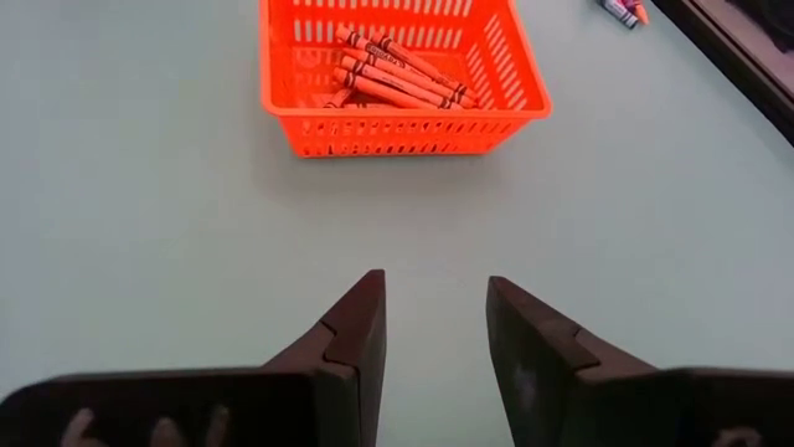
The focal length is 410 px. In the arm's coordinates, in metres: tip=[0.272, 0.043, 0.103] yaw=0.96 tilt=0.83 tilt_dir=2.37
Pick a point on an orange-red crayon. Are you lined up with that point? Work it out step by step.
Orange-red crayon: pixel (354, 66)
Spot straight below the gripper: (386, 352)
Offset right in the image: about -0.027 m
Offset up in the image: about 0.166 m
Image right, in the arm's axes = (cos(yaw), sin(yaw)) = (cos(0.96), sin(0.96)) = (0.574, 0.819)
Image up, in the arm's axes = (-sin(yaw), cos(yaw)) = (-0.819, 0.574)
Move = offset right * image right + offset up * image up = -0.027 * (0.574, 0.819) + 0.166 * (-0.819, 0.574) = (-0.151, 0.073) m
Target = tip + move = (0.272, 0.043) + (-0.151, 0.073) = (0.121, 0.116) m
Distance to move = sqrt((-0.151)^2 + 0.073^2) = 0.168 m
Lined up (within 0.02 m)? 0.168 >= 0.02, so no
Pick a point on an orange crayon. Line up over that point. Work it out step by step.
Orange crayon: pixel (419, 81)
Spot straight below the gripper: (386, 352)
Offset right in the image: about 0.014 m
Offset up in the image: about 0.163 m
Image right, in the arm's axes = (cos(yaw), sin(yaw)) = (cos(0.96), sin(0.96)) = (0.574, 0.819)
Image up, in the arm's axes = (-sin(yaw), cos(yaw)) = (-0.819, 0.574)
Move = offset right * image right + offset up * image up = 0.014 * (0.574, 0.819) + 0.163 * (-0.819, 0.574) = (-0.125, 0.105) m
Target = tip + move = (0.272, 0.043) + (-0.125, 0.105) = (0.147, 0.148) m
Distance to move = sqrt((-0.125)^2 + 0.105^2) = 0.163 m
Lined up before the move (within 0.02 m)? 0.163 >= 0.02, so no
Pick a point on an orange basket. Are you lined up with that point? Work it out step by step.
Orange basket: pixel (464, 32)
Spot straight below the gripper: (386, 352)
Offset right in the image: about 0.047 m
Offset up in the image: about 0.212 m
Image right, in the arm's axes = (cos(yaw), sin(yaw)) = (cos(0.96), sin(0.96)) = (0.574, 0.819)
Image up, in the arm's axes = (-sin(yaw), cos(yaw)) = (-0.819, 0.574)
Move = offset right * image right + offset up * image up = 0.047 * (0.574, 0.819) + 0.212 * (-0.819, 0.574) = (-0.147, 0.160) m
Target = tip + move = (0.272, 0.043) + (-0.147, 0.160) = (0.125, 0.203) m
Distance to move = sqrt((-0.147)^2 + 0.160^2) = 0.217 m
Lined up (within 0.02 m)? 0.217 >= 0.02, so no
